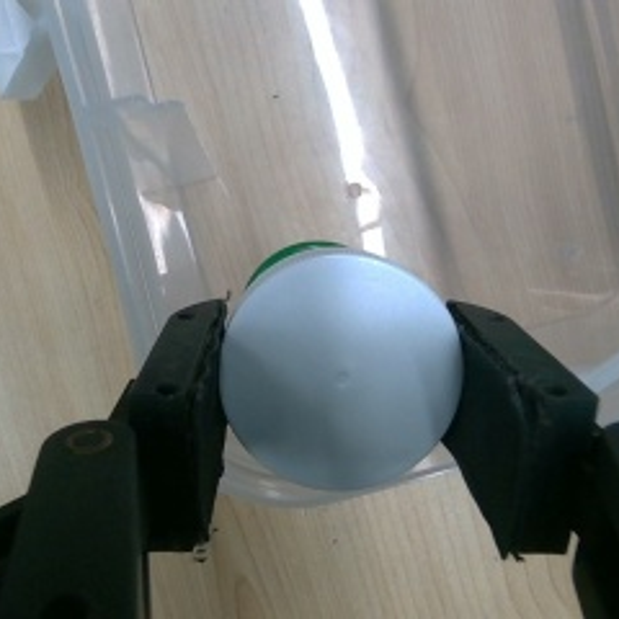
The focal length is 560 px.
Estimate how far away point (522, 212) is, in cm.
22.6
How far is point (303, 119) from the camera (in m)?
0.222
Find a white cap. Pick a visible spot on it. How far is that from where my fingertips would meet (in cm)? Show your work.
Where the fingertips would meet: pixel (329, 341), depth ≈ 11.2 cm
White cap: pixel (341, 346), depth ≈ 8.6 cm
Forward = object depth − fingertip depth = 8.6 − 11.2 = -2.6 cm
Right of the fingertips ≈ 0.0 cm
Down from the fingertips ≈ -0.1 cm
Total distance = √(forward² + right² + down²) = √((-2.6)² + 0.0² + (-0.1)²) = 2.6 cm
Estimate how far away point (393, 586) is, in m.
0.235
